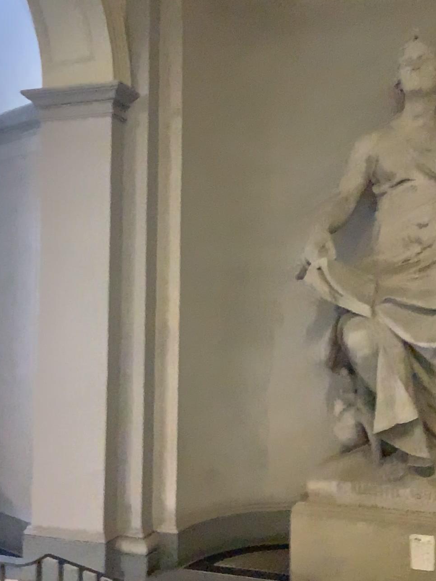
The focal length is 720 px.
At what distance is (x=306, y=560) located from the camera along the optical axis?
14.9 ft

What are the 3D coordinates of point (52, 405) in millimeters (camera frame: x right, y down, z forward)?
(-1108, 769, 4848)

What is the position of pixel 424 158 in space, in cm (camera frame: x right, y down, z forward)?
(142, -91, 493)

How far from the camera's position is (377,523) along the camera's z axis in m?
4.43

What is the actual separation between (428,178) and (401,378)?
1436 millimetres

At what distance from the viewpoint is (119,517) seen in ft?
15.6

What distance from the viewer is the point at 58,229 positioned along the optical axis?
490 centimetres

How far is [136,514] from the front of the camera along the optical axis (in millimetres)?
4827

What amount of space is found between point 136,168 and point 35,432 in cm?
191

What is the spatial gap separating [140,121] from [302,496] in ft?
9.03

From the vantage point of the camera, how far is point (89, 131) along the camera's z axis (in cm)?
487

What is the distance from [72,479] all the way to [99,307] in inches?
45.0

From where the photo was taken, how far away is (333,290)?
14.8 feet

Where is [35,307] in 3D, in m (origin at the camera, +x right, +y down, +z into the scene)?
(-1.26, 0.12, 4.99)

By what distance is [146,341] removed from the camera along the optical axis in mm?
4953

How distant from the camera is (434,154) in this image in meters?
4.92

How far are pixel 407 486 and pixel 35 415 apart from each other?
8.11 ft
